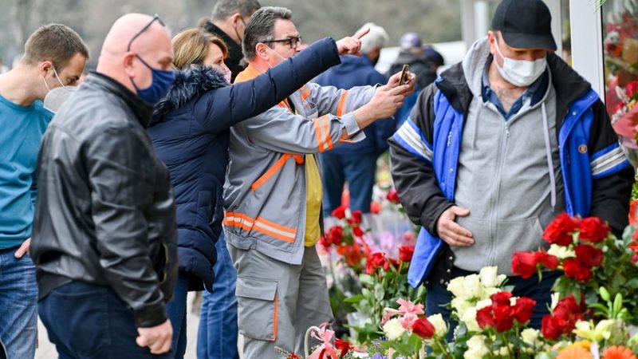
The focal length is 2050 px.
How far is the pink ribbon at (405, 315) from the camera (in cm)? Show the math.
Opposite edges: (383, 313), (424, 313)
Physical span ~ 15.8 cm
Span in pixels = 424 - 383 = 41 px
Depth = focal length * physical span / span in pixels = 2050 * 15.8 / 41 = 790.0 cm
